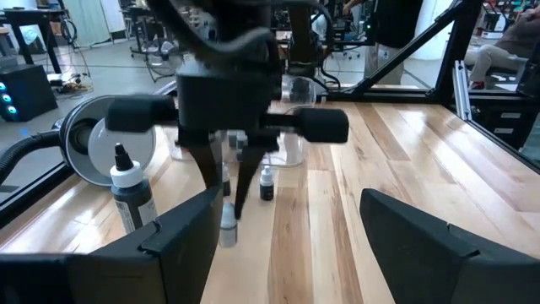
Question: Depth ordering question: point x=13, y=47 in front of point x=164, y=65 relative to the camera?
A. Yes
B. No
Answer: A. Yes

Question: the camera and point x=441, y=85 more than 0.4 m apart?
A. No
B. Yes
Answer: B. Yes

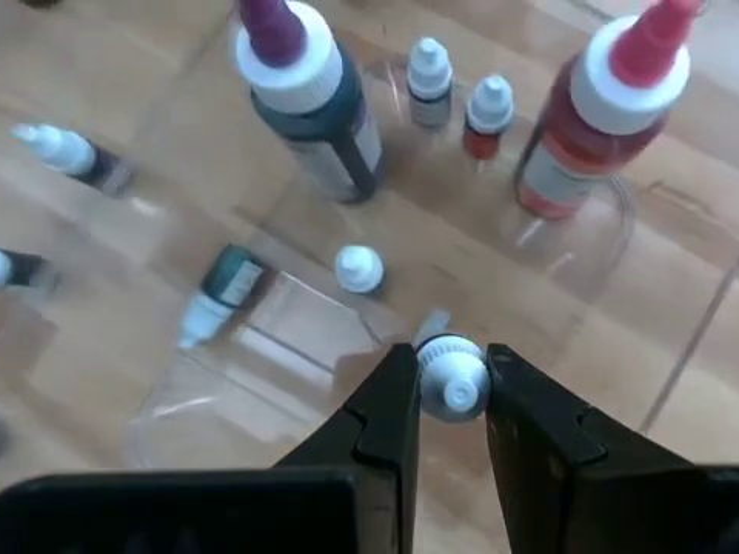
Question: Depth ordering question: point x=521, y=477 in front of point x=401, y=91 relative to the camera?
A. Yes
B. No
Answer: A. Yes

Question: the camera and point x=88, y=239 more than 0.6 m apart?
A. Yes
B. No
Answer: B. No

